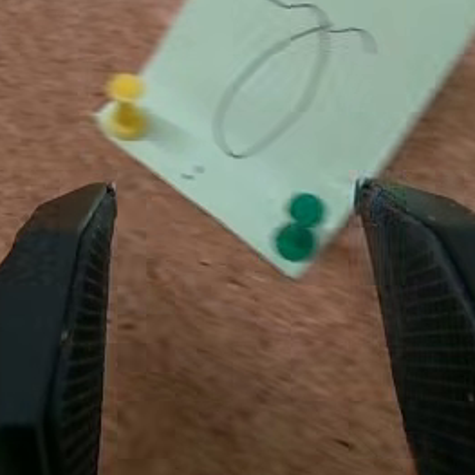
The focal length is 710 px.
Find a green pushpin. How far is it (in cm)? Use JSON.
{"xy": [293, 239], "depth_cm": 12.5}
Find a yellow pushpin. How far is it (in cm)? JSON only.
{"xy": [125, 123], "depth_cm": 13.8}
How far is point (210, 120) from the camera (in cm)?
14.2
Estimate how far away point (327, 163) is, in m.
0.137
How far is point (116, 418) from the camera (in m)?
0.109
